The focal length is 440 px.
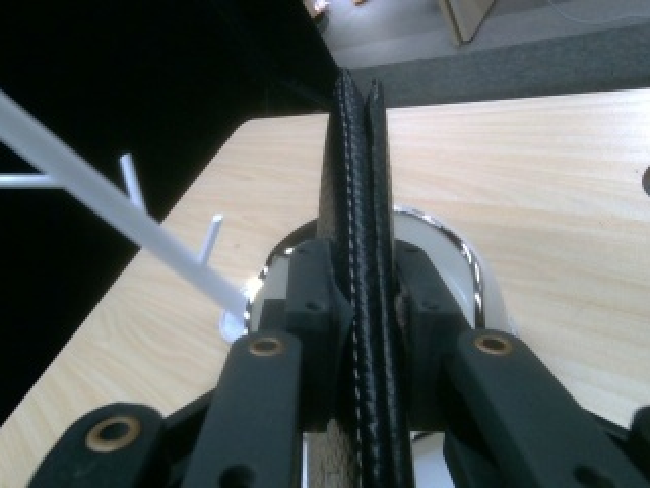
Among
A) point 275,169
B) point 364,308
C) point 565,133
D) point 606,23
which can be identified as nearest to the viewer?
point 364,308

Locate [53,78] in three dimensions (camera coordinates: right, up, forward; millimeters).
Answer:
(-510, 312, 810)

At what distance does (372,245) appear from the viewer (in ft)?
0.30

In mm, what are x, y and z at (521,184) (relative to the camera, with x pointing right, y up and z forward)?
(148, 45, 337)

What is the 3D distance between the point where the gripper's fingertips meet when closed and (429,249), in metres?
0.12

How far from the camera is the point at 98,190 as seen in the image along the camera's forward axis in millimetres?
276

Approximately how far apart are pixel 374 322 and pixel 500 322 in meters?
0.14

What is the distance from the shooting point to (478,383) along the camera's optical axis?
0.207 feet

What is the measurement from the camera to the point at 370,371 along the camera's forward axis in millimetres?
77

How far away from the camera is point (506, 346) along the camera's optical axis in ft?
0.23

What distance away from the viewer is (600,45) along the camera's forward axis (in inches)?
52.42

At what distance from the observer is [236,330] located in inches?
14.82

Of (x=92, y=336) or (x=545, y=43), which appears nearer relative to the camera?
(x=92, y=336)

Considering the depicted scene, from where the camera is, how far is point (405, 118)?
0.46 m

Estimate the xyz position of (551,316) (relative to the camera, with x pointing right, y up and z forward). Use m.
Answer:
(0.135, -0.043, 0.267)

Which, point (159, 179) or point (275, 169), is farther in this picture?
point (159, 179)

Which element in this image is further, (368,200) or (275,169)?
(275,169)

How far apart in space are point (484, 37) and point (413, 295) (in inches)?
73.61

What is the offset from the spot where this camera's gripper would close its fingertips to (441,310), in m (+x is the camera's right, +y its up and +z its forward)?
(0.015, -0.005, -0.035)

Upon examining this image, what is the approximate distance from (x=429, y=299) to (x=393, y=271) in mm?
12

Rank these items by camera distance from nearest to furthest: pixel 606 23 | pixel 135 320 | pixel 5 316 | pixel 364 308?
pixel 364 308 < pixel 135 320 < pixel 5 316 < pixel 606 23

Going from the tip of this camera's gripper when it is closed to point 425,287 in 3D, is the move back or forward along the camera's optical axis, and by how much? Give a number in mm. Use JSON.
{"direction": "back", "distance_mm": 28}

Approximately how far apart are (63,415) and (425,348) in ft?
1.65

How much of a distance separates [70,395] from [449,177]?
45.3 cm

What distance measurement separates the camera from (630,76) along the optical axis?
3.954 ft

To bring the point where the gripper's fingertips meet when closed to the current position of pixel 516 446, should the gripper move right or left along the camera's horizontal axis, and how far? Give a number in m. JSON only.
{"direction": "right", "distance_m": 0.017}

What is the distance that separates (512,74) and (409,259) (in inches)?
62.80
